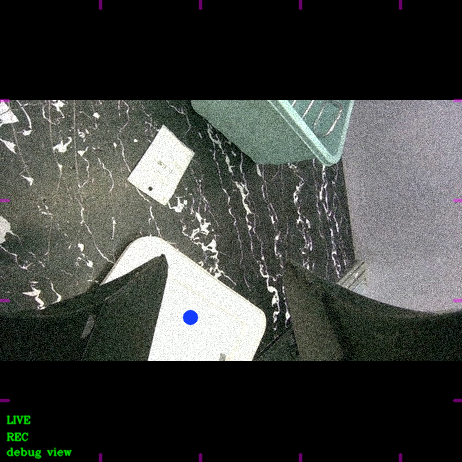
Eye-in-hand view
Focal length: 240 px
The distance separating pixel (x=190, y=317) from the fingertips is 235 mm.
